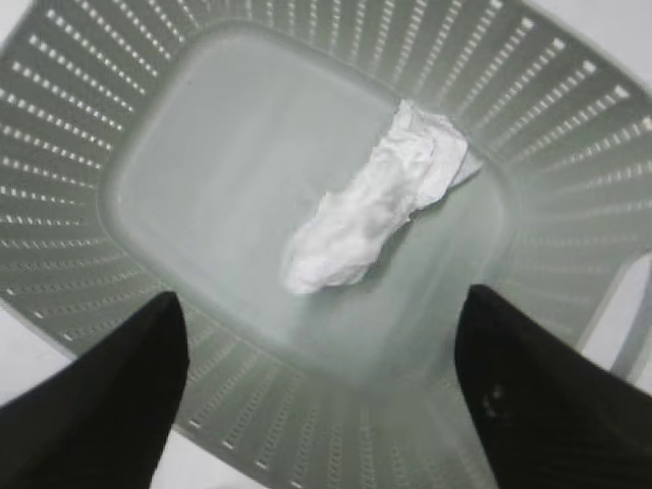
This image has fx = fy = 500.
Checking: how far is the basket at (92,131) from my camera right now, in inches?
~8.5 inches
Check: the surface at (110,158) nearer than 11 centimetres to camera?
nope
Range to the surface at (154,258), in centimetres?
~23.4 centimetres
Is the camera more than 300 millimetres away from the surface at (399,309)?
nope
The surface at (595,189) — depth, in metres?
~0.182 metres
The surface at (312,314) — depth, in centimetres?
~22.8 centimetres
